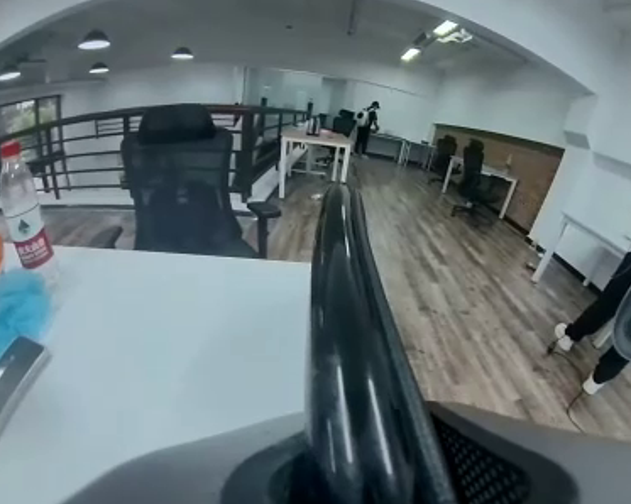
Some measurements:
Give the depth of the spot at pixel [516, 246] relative to the camera. Answer in feet. Roughly is fine. Return JSON.
Answer:
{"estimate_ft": 9}
what is distance of the spot at pixel [415, 151] to the camera
Answer in feet. Roughly is fine. Return JSON.
Answer:
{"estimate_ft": 19}
How far from the camera would you say the spot at pixel [285, 254] is? Answer in feet. Roughly is fine. Return JSON.
Answer:
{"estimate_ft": 7}
Which of the spot at pixel [230, 232] or the spot at pixel [247, 164] is the shorter distance from the camera? Return JSON.
Answer:
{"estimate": "spot at pixel [230, 232]"}
